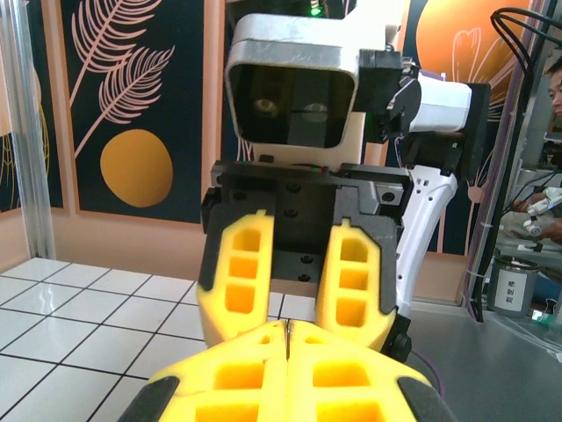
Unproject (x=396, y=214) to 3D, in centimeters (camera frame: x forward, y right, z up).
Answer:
(17.3, 5.8, -0.1)

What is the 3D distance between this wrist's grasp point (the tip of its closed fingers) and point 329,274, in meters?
0.041

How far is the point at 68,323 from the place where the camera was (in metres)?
0.591

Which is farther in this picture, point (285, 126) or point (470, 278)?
point (470, 278)

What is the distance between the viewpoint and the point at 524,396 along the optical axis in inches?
20.24

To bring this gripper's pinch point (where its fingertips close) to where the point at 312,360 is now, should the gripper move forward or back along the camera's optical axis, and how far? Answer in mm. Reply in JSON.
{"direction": "back", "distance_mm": 23}

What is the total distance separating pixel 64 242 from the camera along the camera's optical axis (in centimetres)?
86.6

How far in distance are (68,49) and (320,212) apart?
82.1 centimetres

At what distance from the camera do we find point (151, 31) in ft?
2.310

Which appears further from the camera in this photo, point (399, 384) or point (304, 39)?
point (304, 39)

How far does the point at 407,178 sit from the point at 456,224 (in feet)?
2.078

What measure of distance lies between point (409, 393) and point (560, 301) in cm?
83.0

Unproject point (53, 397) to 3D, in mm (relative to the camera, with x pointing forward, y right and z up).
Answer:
(445, -293, -239)

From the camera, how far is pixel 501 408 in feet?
1.603

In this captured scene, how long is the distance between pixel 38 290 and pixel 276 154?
714mm

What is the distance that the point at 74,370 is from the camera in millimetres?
491

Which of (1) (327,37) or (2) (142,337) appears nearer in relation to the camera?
(1) (327,37)

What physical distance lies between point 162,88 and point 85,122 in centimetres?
20.2

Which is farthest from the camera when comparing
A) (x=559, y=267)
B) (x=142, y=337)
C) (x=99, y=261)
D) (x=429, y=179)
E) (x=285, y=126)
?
(x=559, y=267)

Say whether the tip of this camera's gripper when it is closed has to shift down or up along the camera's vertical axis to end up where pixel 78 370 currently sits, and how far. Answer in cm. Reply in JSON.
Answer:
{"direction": "down", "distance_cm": 19.1}

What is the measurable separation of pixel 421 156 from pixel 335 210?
1.208ft

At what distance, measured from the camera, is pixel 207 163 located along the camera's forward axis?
76.9cm

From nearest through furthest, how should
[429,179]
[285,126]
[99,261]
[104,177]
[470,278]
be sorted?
1. [285,126]
2. [429,179]
3. [470,278]
4. [104,177]
5. [99,261]

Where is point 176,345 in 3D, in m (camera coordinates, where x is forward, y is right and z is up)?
(0.559, -0.167, -0.215)

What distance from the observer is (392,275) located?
0.131m

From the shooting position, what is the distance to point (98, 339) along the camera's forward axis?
0.558 metres

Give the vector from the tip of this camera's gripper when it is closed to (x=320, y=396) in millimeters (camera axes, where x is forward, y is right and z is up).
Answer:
(-34, 6, 3)
